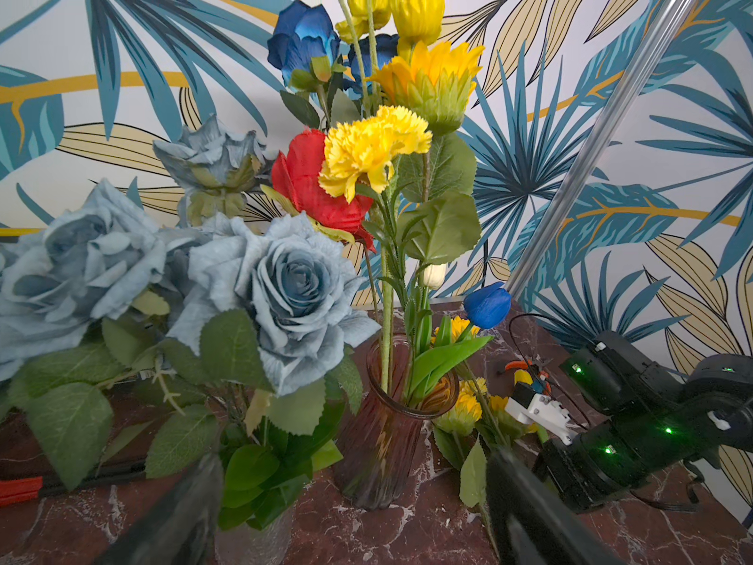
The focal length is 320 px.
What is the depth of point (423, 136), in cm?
18.5
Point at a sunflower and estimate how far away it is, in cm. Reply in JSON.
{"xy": [431, 83], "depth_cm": 20.6}
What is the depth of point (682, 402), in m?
0.293
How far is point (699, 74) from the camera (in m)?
0.568
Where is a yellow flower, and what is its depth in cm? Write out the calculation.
Location: (372, 146)
Edge pixels: (319, 174), (426, 131)
Span in the image = sqrt((426 - 319)^2 + (174 - 131)^2) = 115 px
Actual span ≈ 6.7 cm
Distance = focal length * actual span / span in the image = 320 * 6.7 / 115 = 18.6 cm
